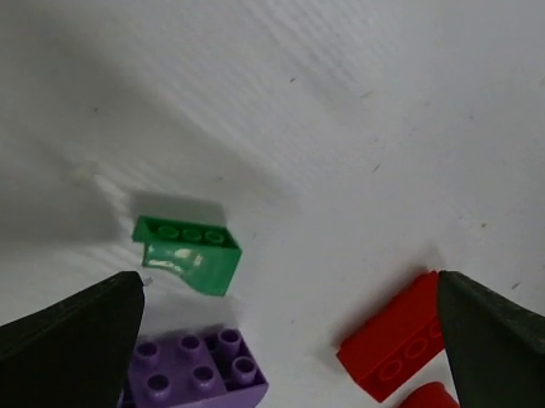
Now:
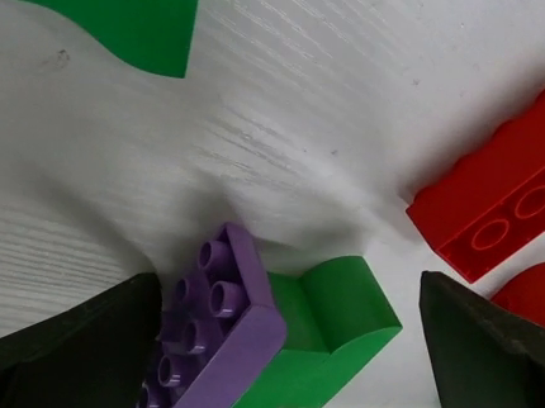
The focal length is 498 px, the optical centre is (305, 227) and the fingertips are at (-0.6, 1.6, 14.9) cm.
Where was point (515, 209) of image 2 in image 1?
[405, 353]
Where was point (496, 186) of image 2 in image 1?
[392, 340]
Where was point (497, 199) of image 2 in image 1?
[395, 347]
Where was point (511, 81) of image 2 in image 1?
[398, 274]
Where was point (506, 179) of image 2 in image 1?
[398, 335]
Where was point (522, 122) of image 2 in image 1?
[406, 296]
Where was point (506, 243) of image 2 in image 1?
[400, 375]
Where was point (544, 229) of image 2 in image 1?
[424, 365]
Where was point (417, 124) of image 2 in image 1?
[342, 303]
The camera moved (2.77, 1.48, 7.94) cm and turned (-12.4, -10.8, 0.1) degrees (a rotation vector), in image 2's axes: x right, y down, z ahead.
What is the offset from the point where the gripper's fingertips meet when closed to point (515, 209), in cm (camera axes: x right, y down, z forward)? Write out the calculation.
Match in image 1: (405, 353)
Lens distortion: small
With the camera's turn undone = (405, 353) rotated by (12.4, 10.8, -0.1) degrees = (503, 246)
Shift in y = 246 − 209 = 37 px
Pixels from centre = 246 − 227 = 19 px
Depth = (focal length × move down − pixels from centre × move ahead) / shift = (498 × 1.48 − 19 × 7.94) / 37 = (737.04 − 150.86) / 37 = 586.18 / 37 = 15.8 cm
Right of the camera = (x − centre x) × depth / focal length = (515 − 305) × 15.8 / 498 = 6.7 cm
Down from the camera = (y − centre y) × depth / focal length = (209 − 227) × 15.8 / 498 = -0.6 cm
From the fingertips = (right, down, depth) − fingertips = (6.7, -0.6, 15.8) − (-0.6, 1.6, 14.9) = (7.3, -2.2, 0.9) cm
Would the fingertips close on that exact spot? no
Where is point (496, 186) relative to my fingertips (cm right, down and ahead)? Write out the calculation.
Match in image 1: (392, 340)
Lens distortion: small
With the camera's turn undone = (392, 340) rotated by (12.4, 10.8, -0.1) degrees = (490, 233)
Shift in y = 233 − 186 = 47 px
Pixels from centre = 233 − 227 = 6 px
Depth = (focal length × move down − pixels from centre × move ahead) / shift = (498 × 1.48 − 6 × 7.94) / 47 = (737.04 − 47.64) / 47 = 689.4 / 47 = 14.7 cm
Right of the camera = (x − centre x) × depth / focal length = (496 − 305) × 14.7 / 498 = 5.6 cm
Down from the camera = (y − centre y) × depth / focal length = (186 − 227) × 14.7 / 498 = -1.2 cm
From the fingertips = (right, down, depth) − fingertips = (5.6, -1.2, 14.7) − (-0.6, 1.6, 14.9) = (6.2, -2.8, -0.2) cm
Would the fingertips close on that exact spot? no
